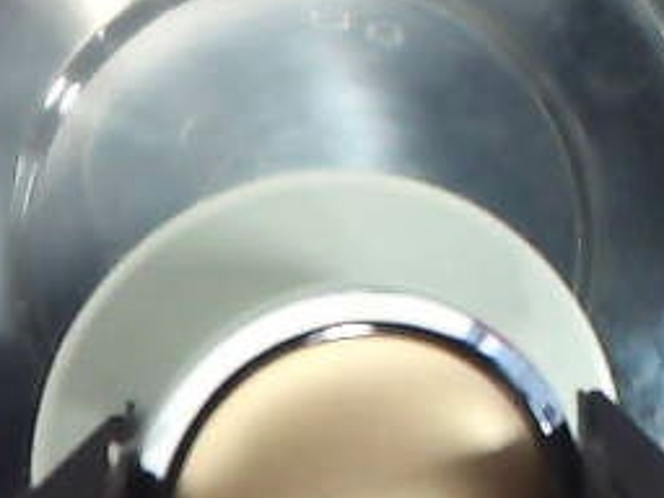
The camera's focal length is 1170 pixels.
The depth offset of the spot at (343,154) relative to the spot at (551,439) is 16.2 centimeters.
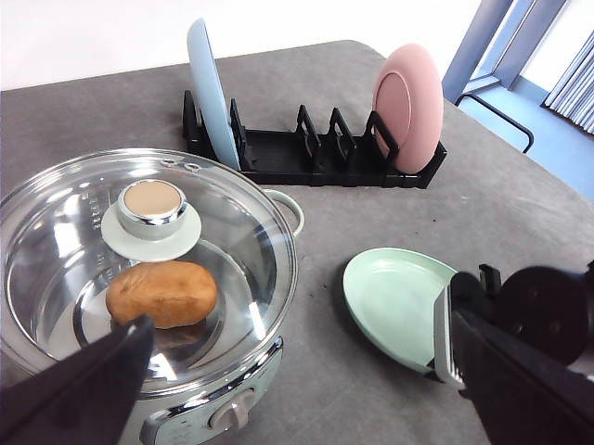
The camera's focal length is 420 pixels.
The depth offset of the blue plate at (211,93) relative to the grey table at (325,400) is 7.0 centimeters.
